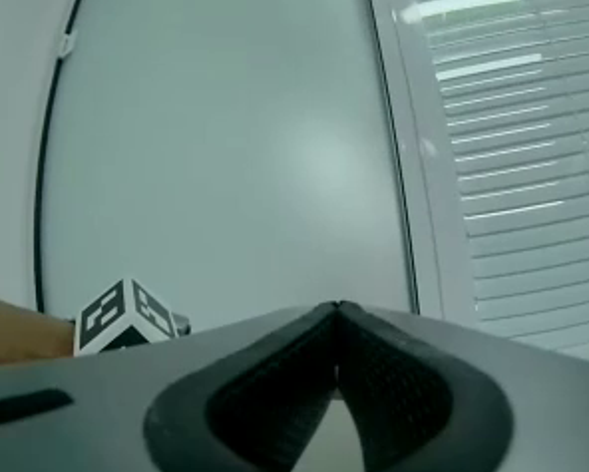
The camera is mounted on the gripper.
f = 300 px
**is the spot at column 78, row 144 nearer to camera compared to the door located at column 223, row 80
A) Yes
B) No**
B

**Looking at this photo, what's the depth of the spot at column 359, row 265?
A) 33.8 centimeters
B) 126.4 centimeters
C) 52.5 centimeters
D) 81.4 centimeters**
A

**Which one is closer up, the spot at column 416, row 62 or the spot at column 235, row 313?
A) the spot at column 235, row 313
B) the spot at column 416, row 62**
B

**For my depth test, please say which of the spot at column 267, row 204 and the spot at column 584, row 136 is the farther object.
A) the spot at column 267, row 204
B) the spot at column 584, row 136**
A

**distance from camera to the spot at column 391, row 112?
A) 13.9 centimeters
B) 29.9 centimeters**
B

